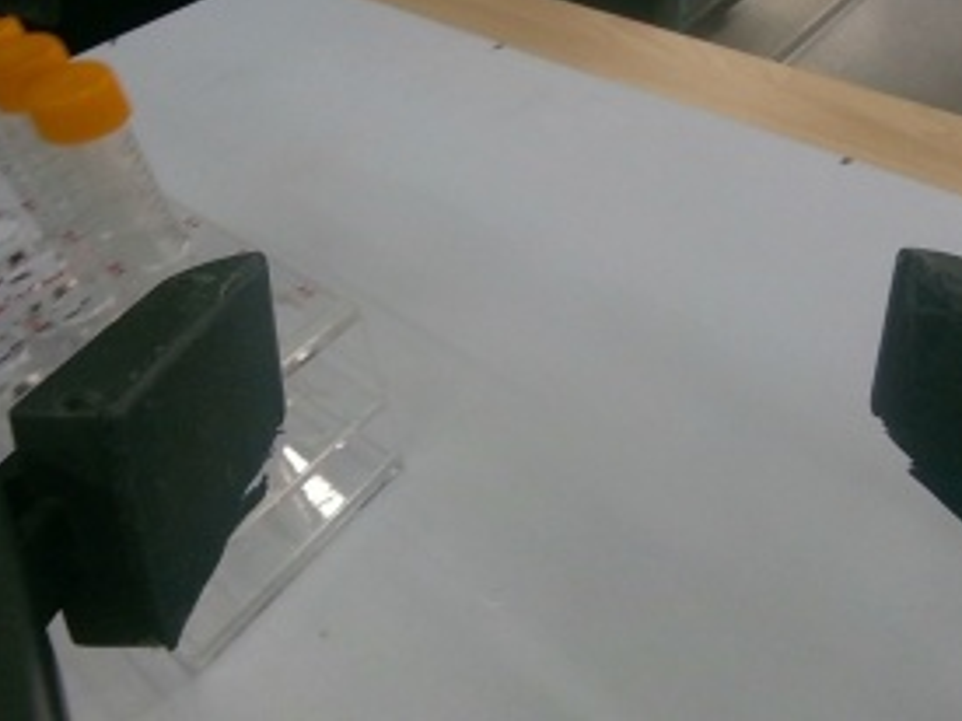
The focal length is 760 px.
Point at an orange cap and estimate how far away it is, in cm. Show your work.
Location: (78, 106)
Edges: (35, 124), (116, 84)
Apparent size = √((116 - 35)² + (124 - 84)²) = 90 px
Actual size ≈ 2.0 cm
Depth = focal length · actual size / apparent size = 760 · 2.0 / 90 = 16.9 cm
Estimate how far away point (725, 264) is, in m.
0.295
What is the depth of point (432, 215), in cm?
32.3
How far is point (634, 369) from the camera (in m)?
0.261
